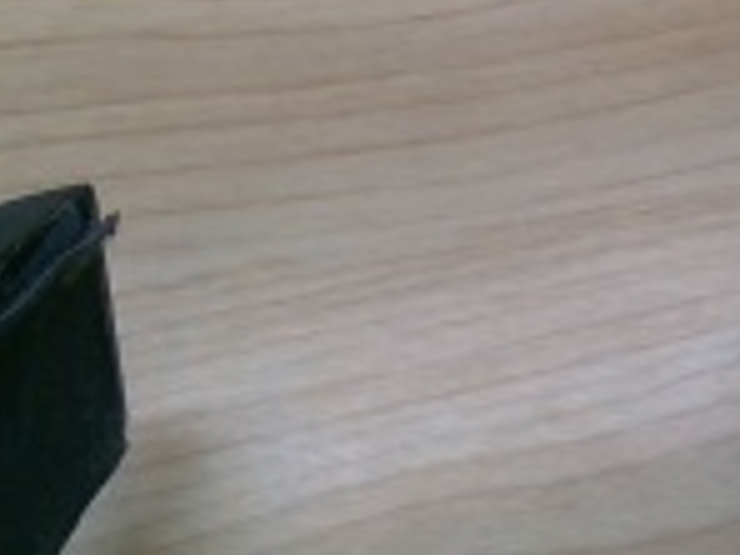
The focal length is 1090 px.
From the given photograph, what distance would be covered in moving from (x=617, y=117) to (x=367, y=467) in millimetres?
54

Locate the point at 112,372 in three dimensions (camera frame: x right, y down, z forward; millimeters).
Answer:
(-20, 7, 93)

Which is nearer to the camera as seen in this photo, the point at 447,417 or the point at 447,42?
the point at 447,417

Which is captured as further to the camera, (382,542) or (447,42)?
(447,42)

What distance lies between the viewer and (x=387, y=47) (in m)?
0.138

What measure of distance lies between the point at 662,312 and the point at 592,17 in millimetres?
43

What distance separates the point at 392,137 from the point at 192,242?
2.6 centimetres

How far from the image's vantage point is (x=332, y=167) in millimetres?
130

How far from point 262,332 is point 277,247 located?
0.034ft

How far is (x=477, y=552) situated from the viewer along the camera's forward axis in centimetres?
11.1

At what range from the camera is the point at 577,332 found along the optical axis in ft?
0.397

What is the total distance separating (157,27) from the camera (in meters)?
0.139

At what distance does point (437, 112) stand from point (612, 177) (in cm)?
2.3

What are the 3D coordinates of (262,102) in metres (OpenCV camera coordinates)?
(-0.012, -0.021, 0.134)

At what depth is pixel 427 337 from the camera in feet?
0.396

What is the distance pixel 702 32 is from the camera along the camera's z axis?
0.140m

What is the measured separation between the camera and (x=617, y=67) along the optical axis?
0.137m

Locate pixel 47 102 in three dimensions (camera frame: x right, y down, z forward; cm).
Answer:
(-3.7, -2.1, 13.4)

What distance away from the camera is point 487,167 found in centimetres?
13.0
